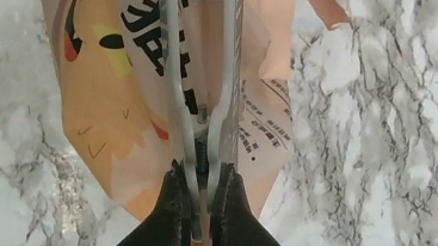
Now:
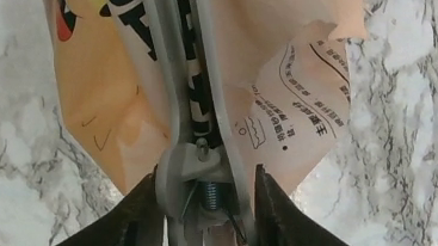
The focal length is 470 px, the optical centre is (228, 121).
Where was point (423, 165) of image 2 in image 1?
[353, 172]
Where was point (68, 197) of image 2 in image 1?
[46, 195]
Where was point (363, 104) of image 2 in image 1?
[303, 119]
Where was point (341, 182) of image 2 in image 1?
[286, 185]
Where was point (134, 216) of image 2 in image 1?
on the gripper
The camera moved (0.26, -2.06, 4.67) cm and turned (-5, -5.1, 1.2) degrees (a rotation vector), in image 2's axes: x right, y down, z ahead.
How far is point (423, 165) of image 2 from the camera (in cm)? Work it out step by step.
In image 1: (353, 172)
Lens distortion: small
With the camera's turn undone = (353, 172) rotated by (5, 5.1, -1.2) degrees = (399, 128)
Disparity in y = 128 − 165 = -37 px
Pixels from centre = 128 − 121 = 7 px
Depth = (focal length × move down − pixels from centre × move ahead) ÷ disparity = (470 × (-2.06) − 7 × 4.67) ÷ (-37) = (-968.2 − 32.69) ÷ (-37) = -1000.89 ÷ (-37) = 27.1 cm
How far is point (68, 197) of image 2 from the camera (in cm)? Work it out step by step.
In image 1: (46, 195)
Lens distortion: small
With the camera's turn undone = (46, 195) rotated by (5, 5.1, -1.2) degrees = (95, 155)
Disparity in y = 155 − 197 = -42 px
Pixels from centre = 155 − 121 = 34 px
Depth = (focal length × move down − pixels from centre × move ahead) ÷ disparity = (470 × (-2.06) − 34 × 4.67) ÷ (-42) = (-968.2 − 158.78) ÷ (-42) = -1126.98 ÷ (-42) = 26.8 cm
